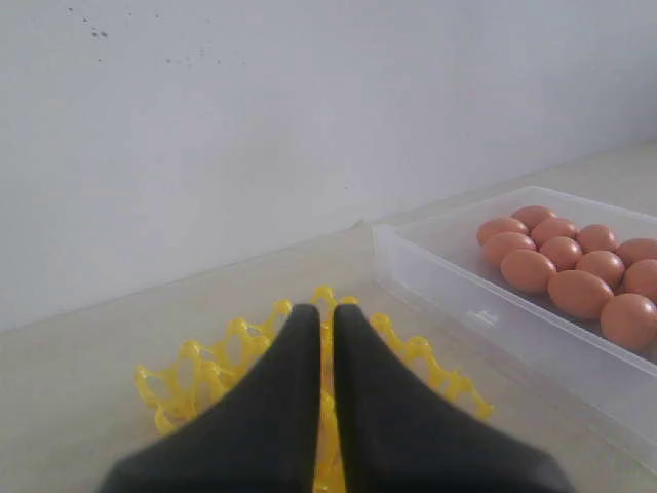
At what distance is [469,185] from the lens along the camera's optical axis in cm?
65.8

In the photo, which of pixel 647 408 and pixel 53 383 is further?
pixel 53 383

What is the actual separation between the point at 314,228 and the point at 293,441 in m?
0.493

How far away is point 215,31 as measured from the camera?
44.7 cm

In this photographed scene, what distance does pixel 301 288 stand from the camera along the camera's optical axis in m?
0.471

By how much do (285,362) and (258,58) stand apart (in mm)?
429

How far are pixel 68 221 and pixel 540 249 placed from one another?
39.4 cm

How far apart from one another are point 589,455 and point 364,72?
39.5 cm

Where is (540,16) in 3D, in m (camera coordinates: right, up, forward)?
(0.260, 0.251, 0.620)

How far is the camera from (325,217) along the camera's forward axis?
56.8cm

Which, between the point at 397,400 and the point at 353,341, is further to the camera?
the point at 353,341

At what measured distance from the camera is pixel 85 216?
448 mm

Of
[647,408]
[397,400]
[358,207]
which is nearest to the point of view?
[397,400]

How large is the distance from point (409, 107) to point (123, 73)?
0.989 ft

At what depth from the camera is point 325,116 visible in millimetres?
526

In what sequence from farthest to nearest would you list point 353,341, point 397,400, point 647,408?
point 647,408
point 353,341
point 397,400

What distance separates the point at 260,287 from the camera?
48.1 centimetres

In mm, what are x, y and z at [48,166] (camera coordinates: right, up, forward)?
(-230, 47, 422)

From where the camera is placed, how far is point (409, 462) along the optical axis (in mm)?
54

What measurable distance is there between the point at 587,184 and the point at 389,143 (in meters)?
0.277

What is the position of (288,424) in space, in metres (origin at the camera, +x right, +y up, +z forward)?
(-0.005, -0.028, 0.070)

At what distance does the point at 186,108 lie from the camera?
457mm
